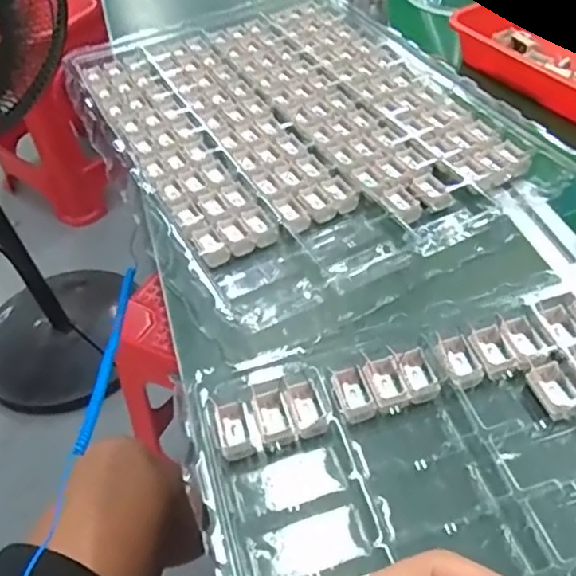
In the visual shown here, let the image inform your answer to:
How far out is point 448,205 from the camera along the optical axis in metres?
0.550

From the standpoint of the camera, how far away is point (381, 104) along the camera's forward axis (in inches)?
25.84

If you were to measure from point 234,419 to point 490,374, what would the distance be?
6.89 inches

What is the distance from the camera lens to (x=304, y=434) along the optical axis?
16.11 inches

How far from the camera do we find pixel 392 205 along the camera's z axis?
0.549 meters

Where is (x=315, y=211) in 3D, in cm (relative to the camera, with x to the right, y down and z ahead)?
(2.4, -6.7, 55.6)

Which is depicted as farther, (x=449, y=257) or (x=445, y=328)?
(x=449, y=257)

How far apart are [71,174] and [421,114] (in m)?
1.347

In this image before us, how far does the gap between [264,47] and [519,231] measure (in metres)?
0.408

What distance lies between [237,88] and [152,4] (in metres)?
1.680

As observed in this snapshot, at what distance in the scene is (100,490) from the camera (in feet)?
1.777

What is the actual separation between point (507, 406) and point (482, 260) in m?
0.136

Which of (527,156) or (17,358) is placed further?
(17,358)

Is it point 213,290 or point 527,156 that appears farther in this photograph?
point 527,156

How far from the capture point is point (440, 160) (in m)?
0.581

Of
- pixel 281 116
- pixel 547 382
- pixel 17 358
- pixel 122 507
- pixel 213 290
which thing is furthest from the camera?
pixel 17 358

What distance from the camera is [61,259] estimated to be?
1808 mm

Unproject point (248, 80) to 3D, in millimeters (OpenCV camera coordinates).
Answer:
(-44, -230, 714)

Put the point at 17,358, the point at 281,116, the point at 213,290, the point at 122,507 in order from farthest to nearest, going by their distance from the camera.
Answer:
the point at 17,358, the point at 281,116, the point at 122,507, the point at 213,290

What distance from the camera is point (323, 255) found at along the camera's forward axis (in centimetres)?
52.0

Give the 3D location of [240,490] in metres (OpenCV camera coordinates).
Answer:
(-0.029, 0.127, 0.394)

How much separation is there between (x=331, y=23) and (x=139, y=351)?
493 mm

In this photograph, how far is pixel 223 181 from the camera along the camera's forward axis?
590 mm
